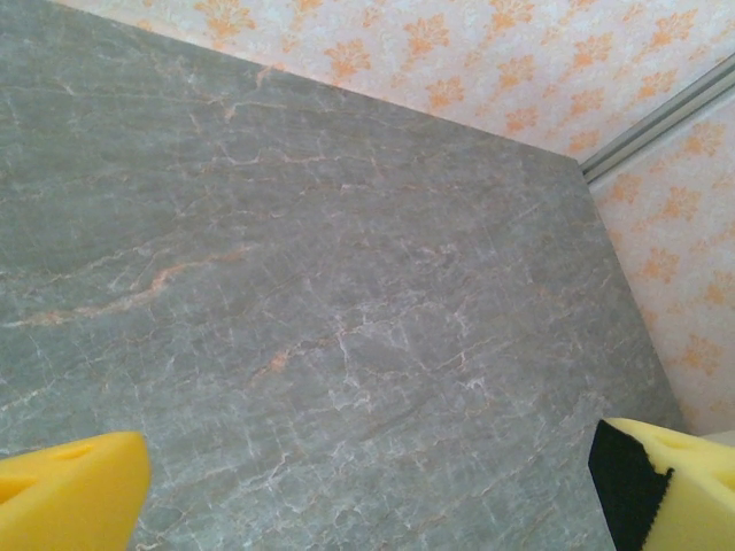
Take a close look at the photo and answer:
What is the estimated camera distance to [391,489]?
368 mm

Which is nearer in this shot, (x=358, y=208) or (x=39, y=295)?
(x=39, y=295)

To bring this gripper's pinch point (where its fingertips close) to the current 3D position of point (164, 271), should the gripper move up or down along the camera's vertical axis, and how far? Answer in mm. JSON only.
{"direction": "up", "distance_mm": 39}

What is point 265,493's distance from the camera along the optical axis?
323 mm

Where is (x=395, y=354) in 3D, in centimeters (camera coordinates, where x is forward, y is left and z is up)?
(42.7, -3.2, -7.3)

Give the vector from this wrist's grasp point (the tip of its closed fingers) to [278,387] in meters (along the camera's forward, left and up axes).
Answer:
(0.267, 0.068, -0.054)

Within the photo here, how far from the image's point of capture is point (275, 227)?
0.42 metres

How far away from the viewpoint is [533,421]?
472 mm

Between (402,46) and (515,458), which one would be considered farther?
(402,46)

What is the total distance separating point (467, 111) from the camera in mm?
632

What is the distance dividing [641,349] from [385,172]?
0.43 m

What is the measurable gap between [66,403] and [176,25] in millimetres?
381

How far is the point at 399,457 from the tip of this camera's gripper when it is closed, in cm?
31.5

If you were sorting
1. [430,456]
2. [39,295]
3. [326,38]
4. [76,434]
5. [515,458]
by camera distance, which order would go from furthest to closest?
[326,38] → [515,458] → [430,456] → [39,295] → [76,434]

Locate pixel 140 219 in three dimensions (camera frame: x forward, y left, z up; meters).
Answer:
(0.365, 0.180, 0.046)

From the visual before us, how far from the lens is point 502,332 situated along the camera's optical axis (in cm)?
50.6

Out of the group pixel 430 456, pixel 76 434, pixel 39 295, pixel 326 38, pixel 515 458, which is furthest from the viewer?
pixel 326 38

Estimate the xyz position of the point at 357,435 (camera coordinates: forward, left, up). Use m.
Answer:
(0.374, 0.003, -0.132)

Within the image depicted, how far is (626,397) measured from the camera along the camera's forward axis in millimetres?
561

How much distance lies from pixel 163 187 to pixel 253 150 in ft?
0.33

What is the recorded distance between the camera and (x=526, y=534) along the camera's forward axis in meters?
0.41

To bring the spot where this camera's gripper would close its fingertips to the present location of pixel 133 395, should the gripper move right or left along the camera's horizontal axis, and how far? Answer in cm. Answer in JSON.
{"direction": "left", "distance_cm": 15.9}

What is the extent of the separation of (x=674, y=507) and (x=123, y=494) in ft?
0.32

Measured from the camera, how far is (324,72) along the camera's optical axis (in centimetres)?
53.9

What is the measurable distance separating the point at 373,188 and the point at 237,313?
0.22 metres

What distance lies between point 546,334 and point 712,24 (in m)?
0.44

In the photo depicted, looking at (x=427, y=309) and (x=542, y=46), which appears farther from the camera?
(x=542, y=46)
